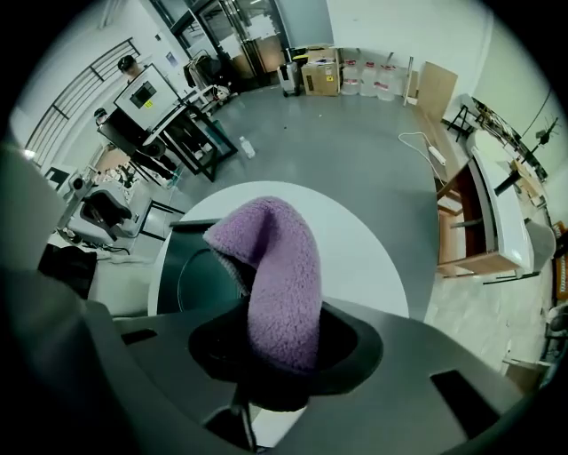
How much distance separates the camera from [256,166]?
1255 mm

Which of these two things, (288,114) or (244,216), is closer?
(244,216)

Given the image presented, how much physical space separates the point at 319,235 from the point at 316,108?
2.121 m

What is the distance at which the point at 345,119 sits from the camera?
122.3cm

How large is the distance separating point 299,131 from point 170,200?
76.34 inches

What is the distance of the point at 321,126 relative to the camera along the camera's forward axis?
125.8 cm

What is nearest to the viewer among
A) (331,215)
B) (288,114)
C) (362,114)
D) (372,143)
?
(331,215)

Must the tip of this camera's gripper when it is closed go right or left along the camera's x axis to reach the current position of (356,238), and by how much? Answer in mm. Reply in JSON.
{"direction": "right", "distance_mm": 96}

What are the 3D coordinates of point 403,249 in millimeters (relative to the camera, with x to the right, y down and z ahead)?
(721, 121, 665)

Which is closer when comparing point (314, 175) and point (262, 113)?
point (314, 175)

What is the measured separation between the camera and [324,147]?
1126mm

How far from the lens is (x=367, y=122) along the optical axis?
1129mm

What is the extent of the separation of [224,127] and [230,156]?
1.113 meters

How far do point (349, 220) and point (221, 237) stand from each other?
156 mm

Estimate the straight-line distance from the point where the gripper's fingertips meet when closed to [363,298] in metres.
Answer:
0.103

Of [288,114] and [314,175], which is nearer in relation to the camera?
[314,175]

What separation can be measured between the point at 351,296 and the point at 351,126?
1.689 meters

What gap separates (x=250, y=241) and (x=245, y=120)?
257.9cm

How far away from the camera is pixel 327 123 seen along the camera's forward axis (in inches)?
49.46

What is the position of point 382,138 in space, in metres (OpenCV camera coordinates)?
(0.948, -0.906, 1.004)

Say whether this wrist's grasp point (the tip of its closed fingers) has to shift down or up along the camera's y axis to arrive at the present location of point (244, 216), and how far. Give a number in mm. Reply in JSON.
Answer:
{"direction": "up", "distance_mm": 61}

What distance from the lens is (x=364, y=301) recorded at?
0.131 metres

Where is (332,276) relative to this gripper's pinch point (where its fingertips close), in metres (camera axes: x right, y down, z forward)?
(0.062, 0.004, 0.045)

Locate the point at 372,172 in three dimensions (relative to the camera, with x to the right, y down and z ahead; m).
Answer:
(0.678, -0.448, 0.903)

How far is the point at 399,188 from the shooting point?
796 mm

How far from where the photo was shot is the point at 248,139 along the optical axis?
151.8 centimetres

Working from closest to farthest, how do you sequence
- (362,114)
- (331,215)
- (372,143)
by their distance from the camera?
(331,215) < (372,143) < (362,114)
